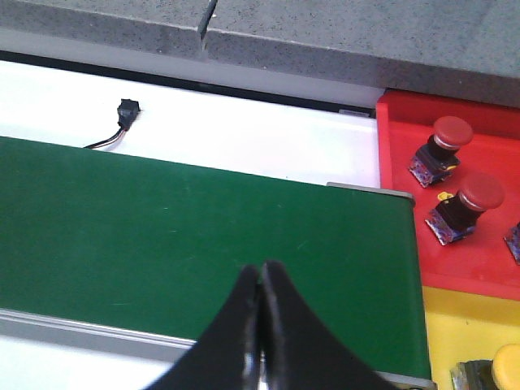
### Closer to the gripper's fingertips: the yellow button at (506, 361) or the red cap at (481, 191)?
the yellow button

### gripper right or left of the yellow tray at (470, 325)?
left

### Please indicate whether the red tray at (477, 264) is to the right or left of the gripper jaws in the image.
right

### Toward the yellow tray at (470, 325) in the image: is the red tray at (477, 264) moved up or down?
down

